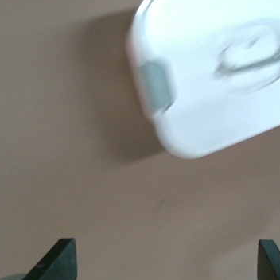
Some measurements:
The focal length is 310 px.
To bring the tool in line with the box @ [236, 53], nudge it right.
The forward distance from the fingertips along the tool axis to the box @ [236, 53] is 30 centimeters.
